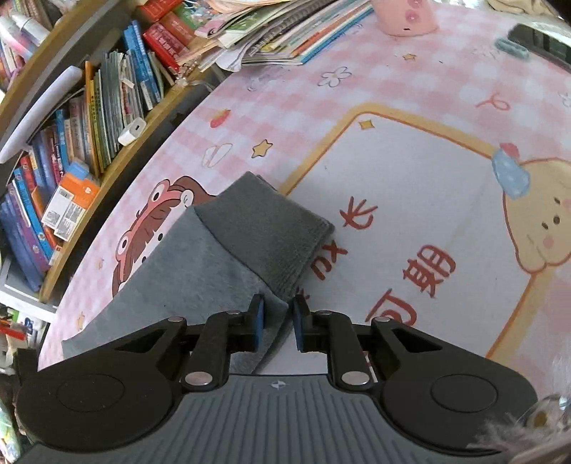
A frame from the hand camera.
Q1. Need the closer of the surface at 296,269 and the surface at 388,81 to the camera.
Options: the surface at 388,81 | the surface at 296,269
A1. the surface at 296,269

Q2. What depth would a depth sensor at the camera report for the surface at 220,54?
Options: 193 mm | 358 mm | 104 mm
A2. 358 mm

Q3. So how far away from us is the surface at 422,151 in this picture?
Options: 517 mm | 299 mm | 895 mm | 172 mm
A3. 172 mm

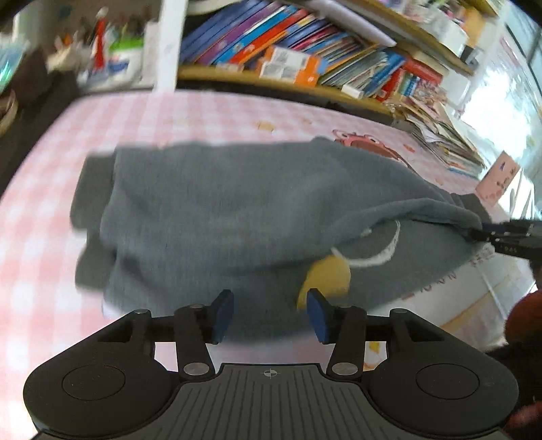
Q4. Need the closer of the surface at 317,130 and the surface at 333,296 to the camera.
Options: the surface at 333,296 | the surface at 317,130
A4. the surface at 333,296

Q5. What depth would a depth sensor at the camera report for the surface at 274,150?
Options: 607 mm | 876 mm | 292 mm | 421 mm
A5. 292 mm

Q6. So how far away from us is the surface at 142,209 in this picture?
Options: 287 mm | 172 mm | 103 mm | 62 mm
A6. 172 mm

